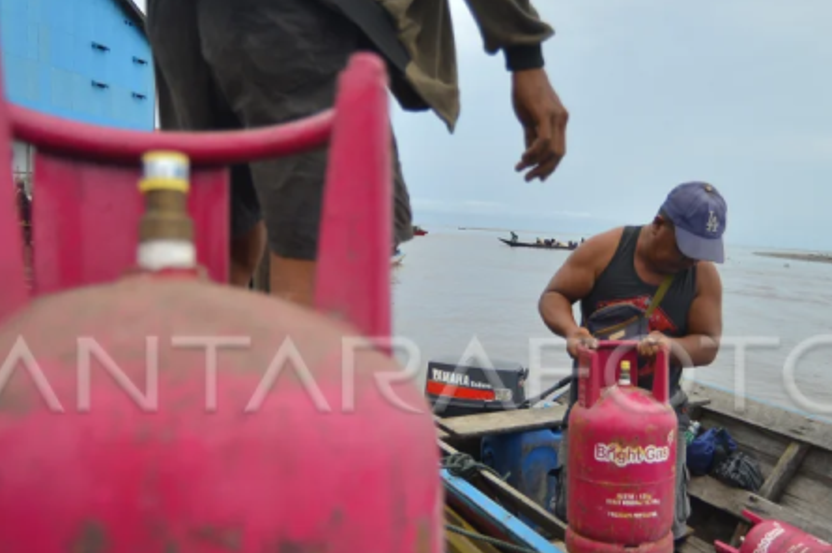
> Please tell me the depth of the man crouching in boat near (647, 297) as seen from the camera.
Roughly 282.3 centimetres from the viewpoint.
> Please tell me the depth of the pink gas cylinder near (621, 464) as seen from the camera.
Roughly 224.0 centimetres from the viewpoint.
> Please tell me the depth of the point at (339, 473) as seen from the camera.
Roughly 77.0 centimetres from the viewpoint.
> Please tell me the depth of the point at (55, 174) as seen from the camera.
Roughly 91.2 centimetres from the viewpoint.
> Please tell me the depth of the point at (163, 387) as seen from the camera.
Roughly 75.2 centimetres from the viewpoint.
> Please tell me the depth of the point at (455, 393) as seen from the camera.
Roughly 373.8 centimetres from the viewpoint.
